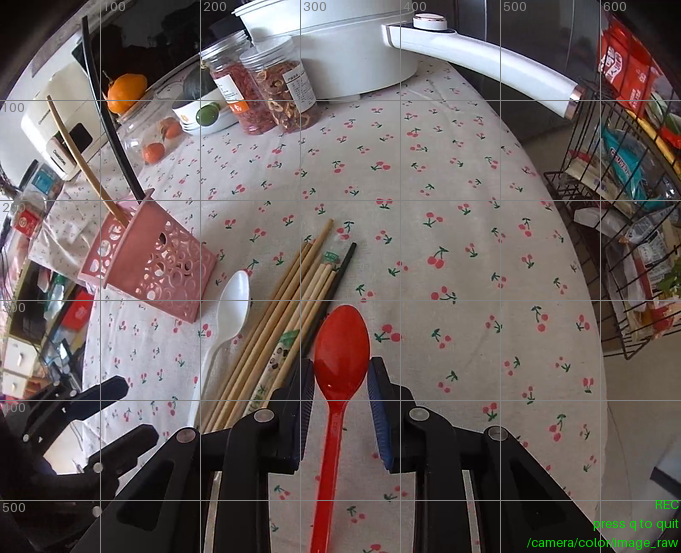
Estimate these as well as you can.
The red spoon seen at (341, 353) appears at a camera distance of 12 centimetres.
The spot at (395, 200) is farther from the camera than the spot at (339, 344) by 8 centimetres.
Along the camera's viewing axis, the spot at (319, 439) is 15 centimetres out.
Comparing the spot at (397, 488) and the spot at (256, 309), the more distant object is the spot at (256, 309).
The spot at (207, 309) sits 21 centimetres from the camera.
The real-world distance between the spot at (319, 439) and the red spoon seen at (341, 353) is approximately 8 centimetres.
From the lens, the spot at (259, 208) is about 23 centimetres away.
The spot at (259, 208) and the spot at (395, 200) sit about 13 centimetres from each other.
